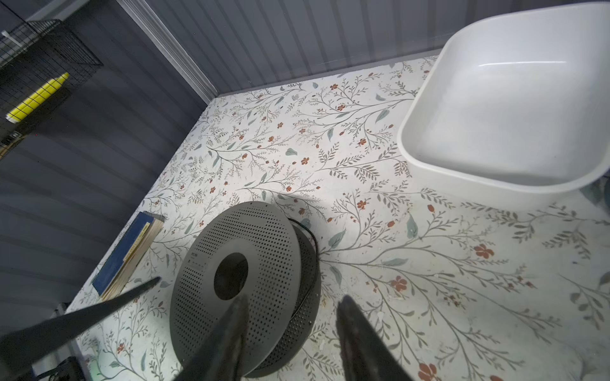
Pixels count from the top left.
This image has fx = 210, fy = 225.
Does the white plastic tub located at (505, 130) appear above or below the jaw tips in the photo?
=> Above
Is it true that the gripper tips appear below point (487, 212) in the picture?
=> Yes
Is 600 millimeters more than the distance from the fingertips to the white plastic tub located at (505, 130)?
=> Yes
